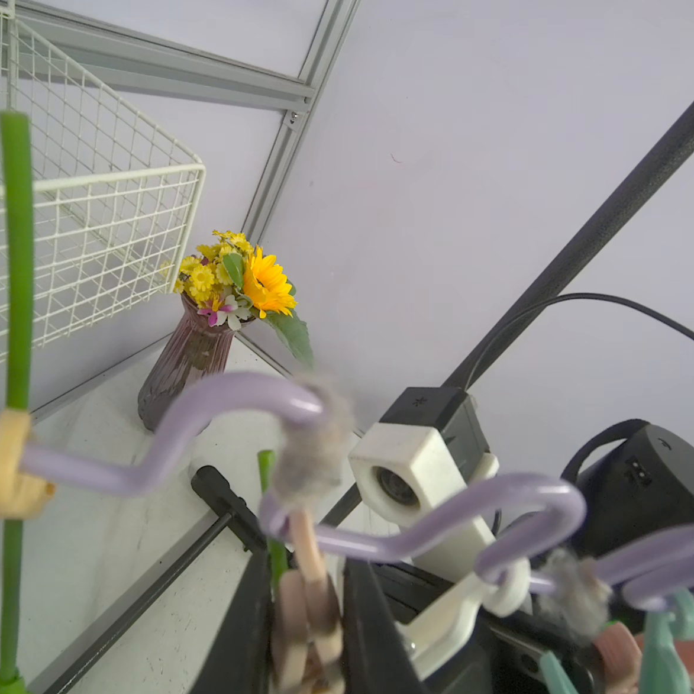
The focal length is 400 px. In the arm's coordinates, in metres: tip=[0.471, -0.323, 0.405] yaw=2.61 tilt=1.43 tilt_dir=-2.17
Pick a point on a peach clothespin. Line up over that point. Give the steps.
Peach clothespin: at (306, 608)
Where the gripper would land: (311, 575)
Gap right in the image: about -0.005 m
Gap up in the image: about -0.011 m
Image right, in the arm's axes = (cos(yaw), sin(yaw)) = (cos(2.61), sin(2.61)) = (-0.862, 0.507)
Image up, in the arm's axes = (-sin(yaw), cos(yaw)) = (-0.507, -0.862)
Move = gap right * image right + gap up * image up = -0.005 * (-0.862, 0.507) + (-0.011) * (-0.507, -0.862) = (0.010, 0.007) m
New position = tip + move = (0.471, -0.323) + (0.010, 0.007) = (0.481, -0.316) m
Length of the move = sqrt(0.010^2 + 0.007^2) = 0.012 m
Lined up to begin with (within 0.02 m)? 0.012 < 0.02, so yes
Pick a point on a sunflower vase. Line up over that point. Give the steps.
Sunflower vase: at (194, 355)
Where the gripper would land: (311, 575)
Gap right in the image: about -0.047 m
Gap up in the image: about 0.338 m
Image right, in the arm's axes = (cos(yaw), sin(yaw)) = (cos(2.61), sin(2.61)) = (-0.862, 0.507)
Image up, in the arm's axes = (-sin(yaw), cos(yaw)) = (-0.507, -0.862)
Move = gap right * image right + gap up * image up = -0.047 * (-0.862, 0.507) + 0.338 * (-0.507, -0.862) = (-0.131, -0.315) m
New position = tip + move = (0.471, -0.323) + (-0.131, -0.315) = (0.340, -0.638) m
Length of the move = sqrt((-0.131)^2 + (-0.315)^2) = 0.341 m
Lined up to begin with (within 0.02 m)? 0.341 >= 0.02, so no
